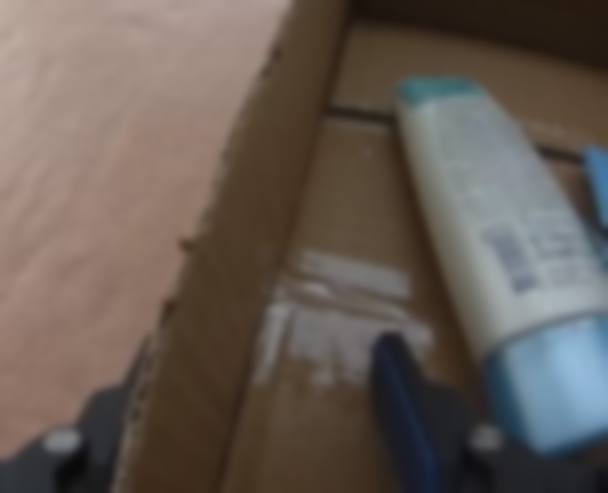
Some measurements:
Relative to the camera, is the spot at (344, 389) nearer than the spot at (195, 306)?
No.
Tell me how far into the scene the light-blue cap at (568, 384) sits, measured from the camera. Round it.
10 centimeters.
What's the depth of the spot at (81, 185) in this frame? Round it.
17 centimeters.
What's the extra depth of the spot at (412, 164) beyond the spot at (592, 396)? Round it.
6 centimeters.
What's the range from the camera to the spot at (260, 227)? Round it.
12 centimeters.
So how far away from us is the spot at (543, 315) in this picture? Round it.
10 centimeters.
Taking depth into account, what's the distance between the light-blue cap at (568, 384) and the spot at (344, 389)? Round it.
6 centimeters.
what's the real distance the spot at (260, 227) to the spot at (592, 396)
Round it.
9 centimeters.
